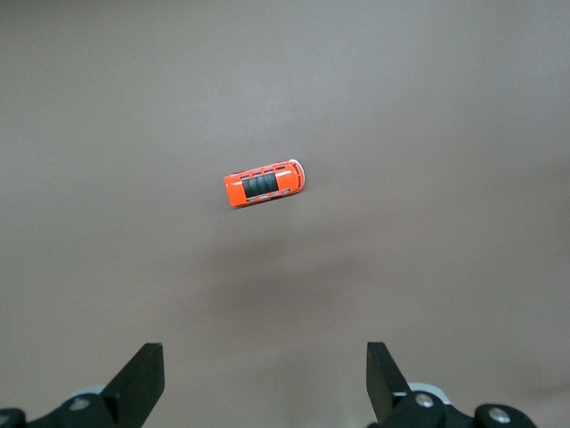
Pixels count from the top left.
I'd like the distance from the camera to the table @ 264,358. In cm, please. 61.8
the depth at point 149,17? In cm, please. 51.6
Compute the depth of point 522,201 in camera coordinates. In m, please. 0.580
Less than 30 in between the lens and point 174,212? Yes.
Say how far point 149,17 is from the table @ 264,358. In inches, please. 23.1
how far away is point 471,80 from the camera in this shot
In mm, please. 544
